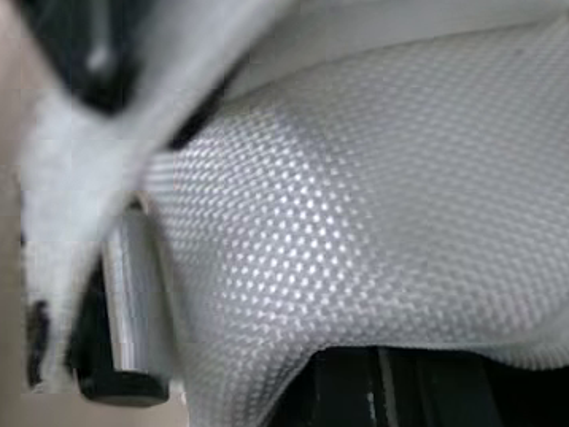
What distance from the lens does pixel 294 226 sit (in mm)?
72

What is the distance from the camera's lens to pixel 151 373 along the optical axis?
3.64 inches

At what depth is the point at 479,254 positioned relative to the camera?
0.066 metres

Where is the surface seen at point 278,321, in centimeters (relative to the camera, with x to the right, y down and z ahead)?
(-0.1, 1.2, 6.9)

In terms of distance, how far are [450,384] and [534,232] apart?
2.0 cm

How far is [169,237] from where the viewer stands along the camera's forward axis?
8.7cm

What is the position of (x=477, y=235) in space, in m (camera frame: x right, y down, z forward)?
(0.021, 0.002, 0.067)

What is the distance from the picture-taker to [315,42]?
0.253 ft

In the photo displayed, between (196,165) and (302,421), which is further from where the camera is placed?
(196,165)

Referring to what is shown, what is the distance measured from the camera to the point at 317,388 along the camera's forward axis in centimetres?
6.4

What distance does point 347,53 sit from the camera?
0.256 feet

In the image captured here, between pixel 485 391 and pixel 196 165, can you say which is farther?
pixel 196 165

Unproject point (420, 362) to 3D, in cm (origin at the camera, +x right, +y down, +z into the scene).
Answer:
(1.4, 1.6, 6.5)

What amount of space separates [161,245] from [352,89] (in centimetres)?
3.4

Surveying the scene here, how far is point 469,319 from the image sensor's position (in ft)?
0.213

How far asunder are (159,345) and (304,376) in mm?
31

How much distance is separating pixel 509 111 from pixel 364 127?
0.058 ft

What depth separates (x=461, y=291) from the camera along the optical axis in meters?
0.065

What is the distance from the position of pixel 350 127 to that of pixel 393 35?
0.52 inches
